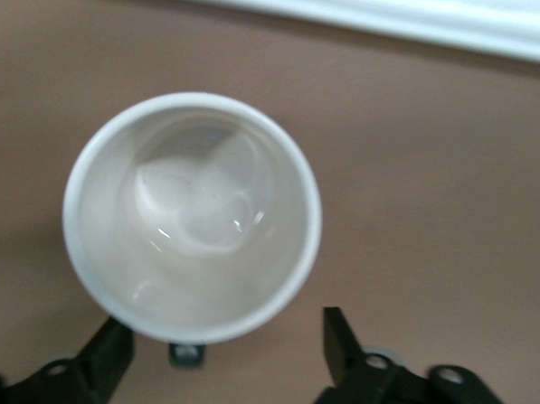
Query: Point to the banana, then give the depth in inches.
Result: No banana in view.
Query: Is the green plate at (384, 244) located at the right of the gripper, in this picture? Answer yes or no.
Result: Not found.
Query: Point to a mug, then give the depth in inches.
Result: (192, 214), 7.5 inches
